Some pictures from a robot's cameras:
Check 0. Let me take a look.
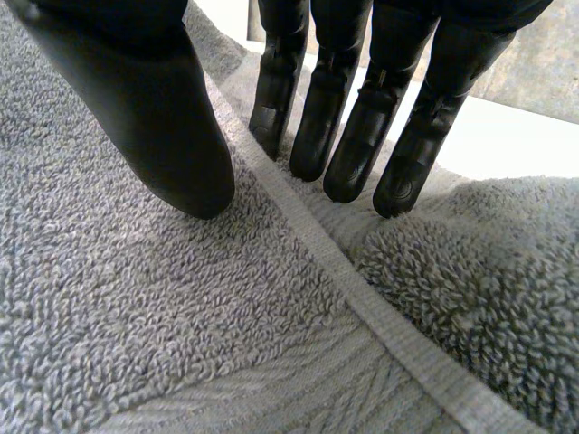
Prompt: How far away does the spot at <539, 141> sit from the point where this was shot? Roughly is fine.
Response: 43cm from the camera.

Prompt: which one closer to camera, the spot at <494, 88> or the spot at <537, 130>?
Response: The spot at <537, 130>, by the look of it.

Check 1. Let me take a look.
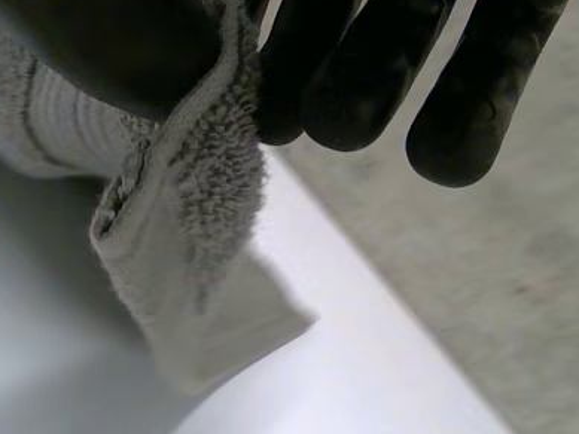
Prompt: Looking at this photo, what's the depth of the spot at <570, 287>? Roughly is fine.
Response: The spot at <570, 287> sits about 58cm away.

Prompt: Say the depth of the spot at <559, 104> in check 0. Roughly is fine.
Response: It's about 50cm away.

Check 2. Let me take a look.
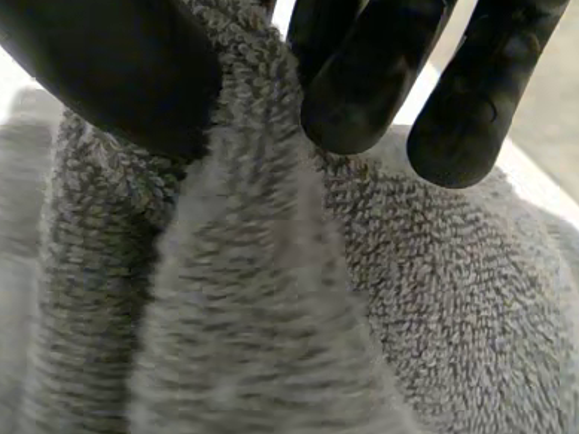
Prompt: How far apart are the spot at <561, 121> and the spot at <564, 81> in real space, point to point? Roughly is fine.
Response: Best guess: 5cm.

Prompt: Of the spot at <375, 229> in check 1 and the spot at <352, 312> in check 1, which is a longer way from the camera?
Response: Probably the spot at <375, 229> in check 1.

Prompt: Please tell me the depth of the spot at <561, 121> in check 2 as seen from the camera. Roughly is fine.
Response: It's roughly 66cm from the lens.

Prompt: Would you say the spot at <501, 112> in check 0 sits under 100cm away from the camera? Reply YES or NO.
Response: YES

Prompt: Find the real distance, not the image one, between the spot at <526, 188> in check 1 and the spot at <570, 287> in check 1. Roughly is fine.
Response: Somewhere around 11cm.

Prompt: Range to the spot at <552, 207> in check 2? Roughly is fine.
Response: Estimated at 61cm.

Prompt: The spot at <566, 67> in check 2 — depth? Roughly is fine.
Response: That's 66cm.

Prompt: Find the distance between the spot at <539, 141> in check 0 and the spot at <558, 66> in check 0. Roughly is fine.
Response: About 16cm, straight-line.

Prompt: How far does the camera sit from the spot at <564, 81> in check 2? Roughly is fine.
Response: 66cm or so.

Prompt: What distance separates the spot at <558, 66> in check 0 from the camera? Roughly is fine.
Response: The camera is 49cm from the spot at <558, 66> in check 0.

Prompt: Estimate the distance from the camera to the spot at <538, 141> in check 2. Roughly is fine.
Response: I'd say 68cm.

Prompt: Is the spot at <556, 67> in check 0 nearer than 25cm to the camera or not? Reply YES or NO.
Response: NO

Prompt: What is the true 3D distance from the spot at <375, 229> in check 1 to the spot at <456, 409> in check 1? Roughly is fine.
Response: Estimated: 20cm.

